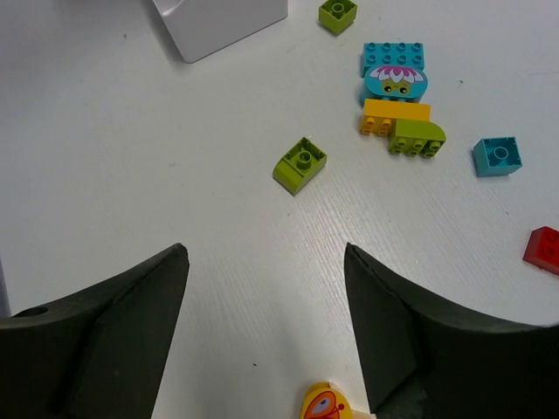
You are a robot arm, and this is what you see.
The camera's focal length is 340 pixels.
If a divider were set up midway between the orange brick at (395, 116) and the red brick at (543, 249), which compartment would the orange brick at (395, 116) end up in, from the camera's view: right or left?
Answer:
left
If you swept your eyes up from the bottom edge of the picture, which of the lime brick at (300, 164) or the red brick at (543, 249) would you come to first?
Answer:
the red brick
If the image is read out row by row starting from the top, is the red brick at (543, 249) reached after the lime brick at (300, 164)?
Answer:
yes
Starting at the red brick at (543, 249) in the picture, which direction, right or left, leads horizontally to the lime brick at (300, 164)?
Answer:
left
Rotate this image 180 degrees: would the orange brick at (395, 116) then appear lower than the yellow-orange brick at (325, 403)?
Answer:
yes
